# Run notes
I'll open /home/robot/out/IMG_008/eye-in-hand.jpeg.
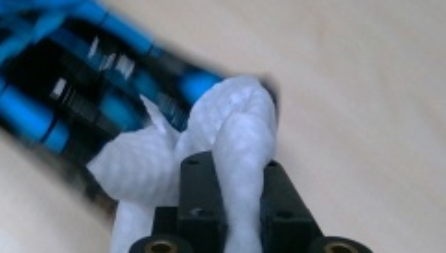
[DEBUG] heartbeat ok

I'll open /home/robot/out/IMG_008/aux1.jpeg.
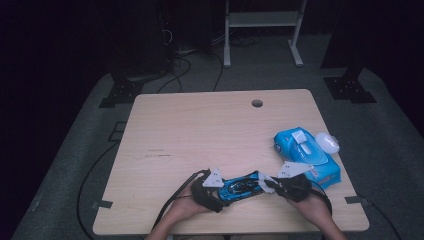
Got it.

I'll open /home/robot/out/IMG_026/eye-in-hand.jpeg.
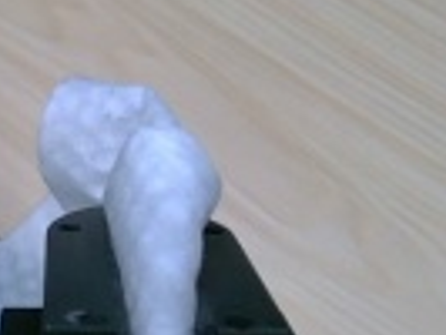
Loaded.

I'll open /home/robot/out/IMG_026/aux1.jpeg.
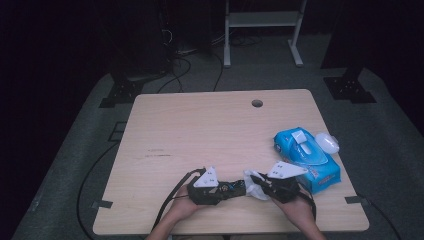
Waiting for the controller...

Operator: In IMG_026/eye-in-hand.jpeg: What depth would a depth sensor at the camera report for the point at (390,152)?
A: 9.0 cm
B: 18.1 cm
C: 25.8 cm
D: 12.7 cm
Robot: C
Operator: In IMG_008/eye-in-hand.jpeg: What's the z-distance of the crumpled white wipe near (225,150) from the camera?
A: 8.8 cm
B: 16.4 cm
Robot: A
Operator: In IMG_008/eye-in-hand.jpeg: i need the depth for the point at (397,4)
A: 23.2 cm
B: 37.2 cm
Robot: A
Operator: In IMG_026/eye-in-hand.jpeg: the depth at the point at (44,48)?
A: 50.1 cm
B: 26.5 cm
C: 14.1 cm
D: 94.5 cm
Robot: B
